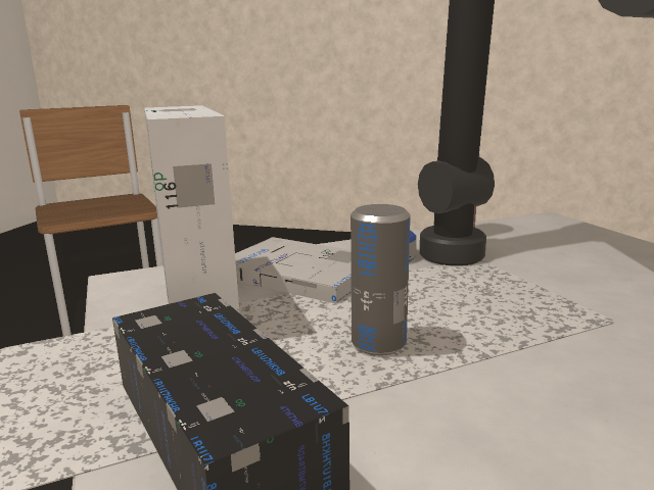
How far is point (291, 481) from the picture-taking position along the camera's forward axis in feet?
1.007

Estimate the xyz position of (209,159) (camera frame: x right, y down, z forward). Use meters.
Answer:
(-0.103, -0.075, 0.472)

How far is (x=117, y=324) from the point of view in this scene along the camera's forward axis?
0.426 metres

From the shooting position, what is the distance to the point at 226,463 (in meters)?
0.279

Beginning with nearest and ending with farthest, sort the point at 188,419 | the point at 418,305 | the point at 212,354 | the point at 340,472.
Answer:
1. the point at 188,419
2. the point at 340,472
3. the point at 212,354
4. the point at 418,305

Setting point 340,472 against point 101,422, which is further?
point 101,422

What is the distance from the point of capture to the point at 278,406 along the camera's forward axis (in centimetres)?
31.6

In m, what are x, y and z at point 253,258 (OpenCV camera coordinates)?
(-0.096, 0.018, 0.704)

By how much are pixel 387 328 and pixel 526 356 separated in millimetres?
132

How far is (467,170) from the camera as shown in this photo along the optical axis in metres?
0.698

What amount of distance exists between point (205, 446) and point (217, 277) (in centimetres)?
23.8

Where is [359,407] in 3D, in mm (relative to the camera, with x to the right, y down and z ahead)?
(25, 129, 425)

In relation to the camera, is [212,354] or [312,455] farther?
[212,354]

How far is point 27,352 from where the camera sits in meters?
0.519

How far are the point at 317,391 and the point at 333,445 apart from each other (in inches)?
1.29

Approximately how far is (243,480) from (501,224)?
732 mm

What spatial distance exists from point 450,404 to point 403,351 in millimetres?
88

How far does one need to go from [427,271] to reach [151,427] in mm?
426

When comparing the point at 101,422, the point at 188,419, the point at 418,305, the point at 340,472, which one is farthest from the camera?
the point at 418,305

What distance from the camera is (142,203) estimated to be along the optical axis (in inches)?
88.53

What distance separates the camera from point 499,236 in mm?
848

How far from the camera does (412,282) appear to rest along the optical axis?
0.670 m
